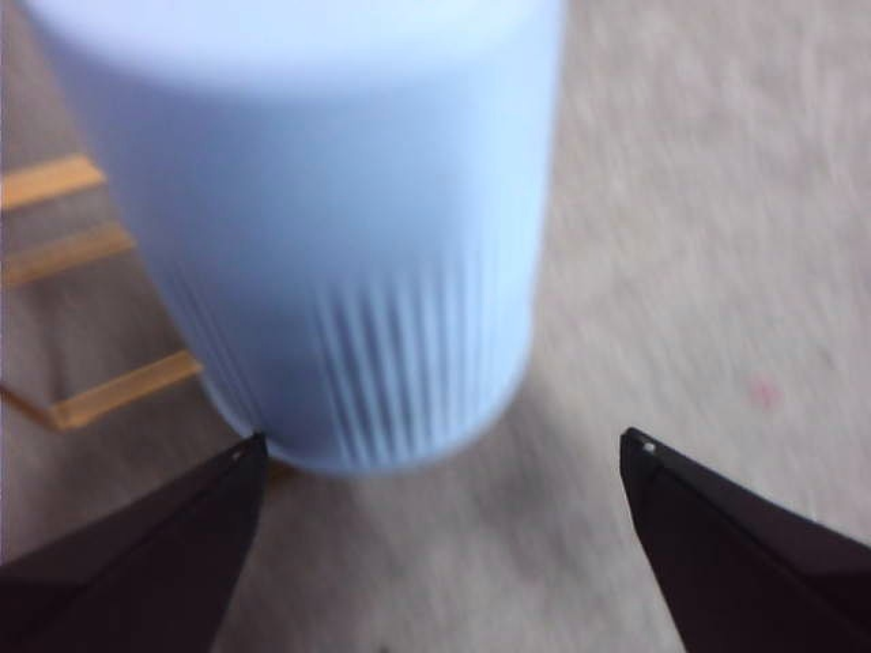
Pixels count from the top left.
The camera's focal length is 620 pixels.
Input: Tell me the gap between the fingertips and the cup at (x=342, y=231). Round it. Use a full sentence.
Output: Measured at the fingertips, my distance to the cup at (x=342, y=231) is 6 centimetres.
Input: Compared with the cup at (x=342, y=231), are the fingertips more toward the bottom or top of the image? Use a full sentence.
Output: The fingertips are closer to the bottom edge than the cup at (x=342, y=231).
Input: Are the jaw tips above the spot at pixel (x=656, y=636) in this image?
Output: Yes.
